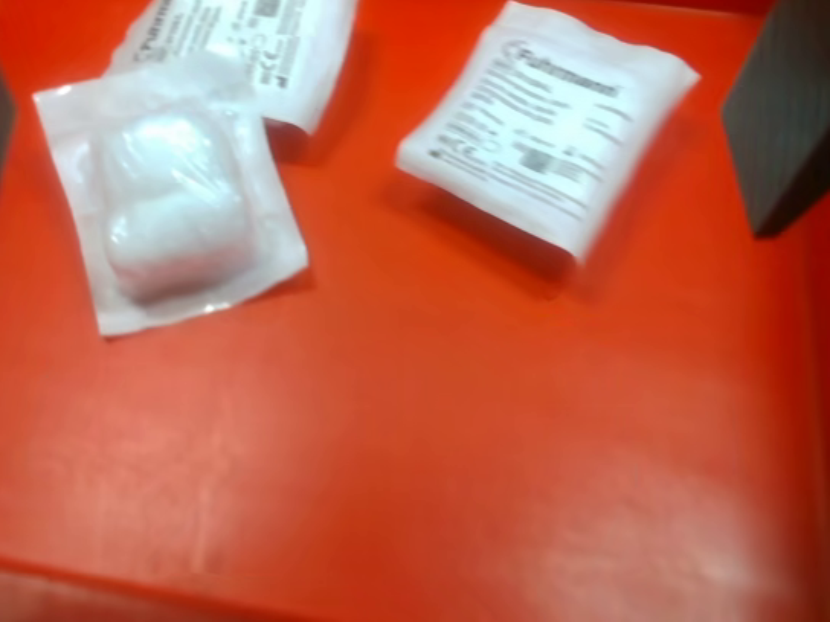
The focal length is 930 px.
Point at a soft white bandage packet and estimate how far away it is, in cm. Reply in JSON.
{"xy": [546, 122], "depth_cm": 30.8}
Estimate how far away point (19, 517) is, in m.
0.270
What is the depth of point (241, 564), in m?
0.262
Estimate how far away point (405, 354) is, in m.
0.294
